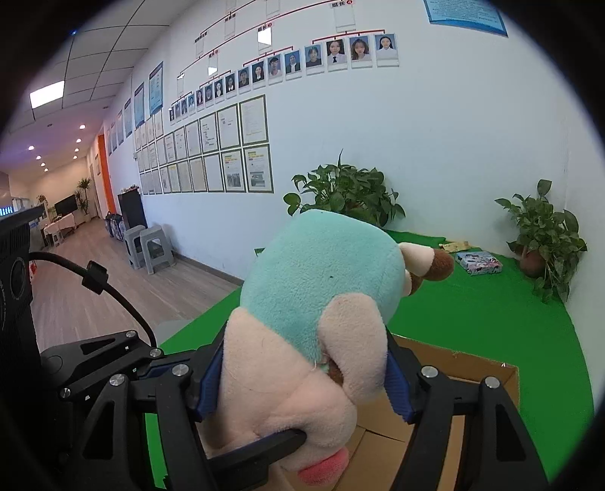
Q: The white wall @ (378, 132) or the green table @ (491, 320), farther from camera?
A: the white wall
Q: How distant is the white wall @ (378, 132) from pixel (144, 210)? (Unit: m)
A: 3.273 m
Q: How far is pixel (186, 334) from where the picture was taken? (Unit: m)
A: 0.521 m
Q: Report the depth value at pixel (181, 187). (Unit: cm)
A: 194.6 cm
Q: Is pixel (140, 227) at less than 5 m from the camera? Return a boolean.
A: true
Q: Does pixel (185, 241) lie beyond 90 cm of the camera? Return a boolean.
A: true
